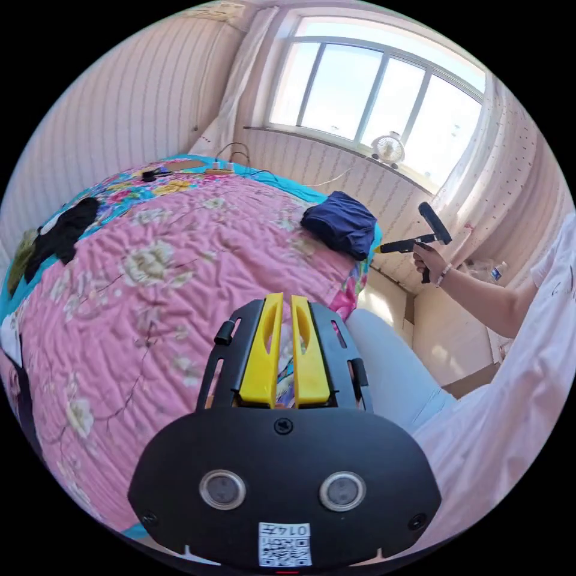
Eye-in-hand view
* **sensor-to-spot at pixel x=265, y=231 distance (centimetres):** 54.1
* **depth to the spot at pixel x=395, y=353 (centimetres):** 32.5
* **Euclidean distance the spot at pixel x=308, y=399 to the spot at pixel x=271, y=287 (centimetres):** 35.0
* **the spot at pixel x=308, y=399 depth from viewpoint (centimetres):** 6.0
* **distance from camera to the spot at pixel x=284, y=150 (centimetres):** 135.5
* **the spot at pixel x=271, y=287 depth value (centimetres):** 40.1
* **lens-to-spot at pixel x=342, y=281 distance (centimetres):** 49.9
